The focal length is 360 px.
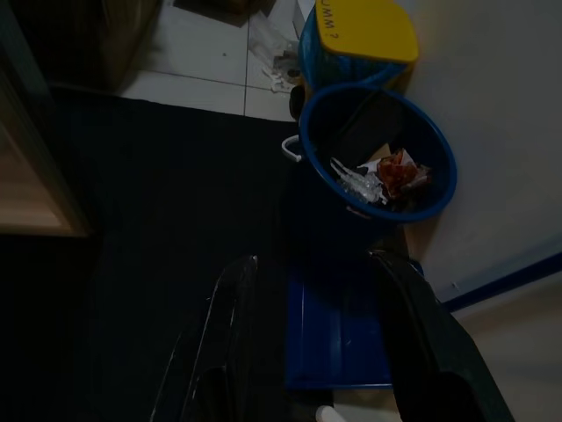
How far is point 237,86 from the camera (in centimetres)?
112.2

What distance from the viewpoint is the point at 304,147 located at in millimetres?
652

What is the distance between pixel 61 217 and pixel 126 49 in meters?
0.575

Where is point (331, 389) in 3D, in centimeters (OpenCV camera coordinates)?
(10.3, 37.1, 72.5)

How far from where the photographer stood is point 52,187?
57.8 centimetres

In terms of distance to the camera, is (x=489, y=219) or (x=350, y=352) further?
(x=350, y=352)

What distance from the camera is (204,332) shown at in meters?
0.073

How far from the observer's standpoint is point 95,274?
0.756 metres

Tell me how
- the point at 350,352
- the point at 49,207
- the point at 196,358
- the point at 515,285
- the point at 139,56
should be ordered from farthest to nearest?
the point at 139,56 → the point at 350,352 → the point at 49,207 → the point at 515,285 → the point at 196,358

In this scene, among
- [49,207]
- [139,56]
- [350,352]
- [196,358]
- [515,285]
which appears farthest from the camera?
[139,56]

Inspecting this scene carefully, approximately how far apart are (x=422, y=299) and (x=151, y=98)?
107.8 centimetres

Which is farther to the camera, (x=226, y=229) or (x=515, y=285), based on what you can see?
(x=226, y=229)

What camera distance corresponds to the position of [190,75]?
1102 millimetres

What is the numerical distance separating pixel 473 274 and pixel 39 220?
81.6 centimetres

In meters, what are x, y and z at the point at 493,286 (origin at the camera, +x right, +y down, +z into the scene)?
(0.330, 0.124, 0.553)

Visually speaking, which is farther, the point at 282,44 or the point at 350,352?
the point at 282,44

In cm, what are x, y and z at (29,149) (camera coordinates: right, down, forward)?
(-34.8, -7.9, 49.2)

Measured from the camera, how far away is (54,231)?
0.713 metres

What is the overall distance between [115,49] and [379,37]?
68.6 cm

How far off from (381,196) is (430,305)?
2.135 ft

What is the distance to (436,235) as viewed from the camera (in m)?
0.772

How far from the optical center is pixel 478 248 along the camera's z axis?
2.119 ft

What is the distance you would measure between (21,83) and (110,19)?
0.557 m
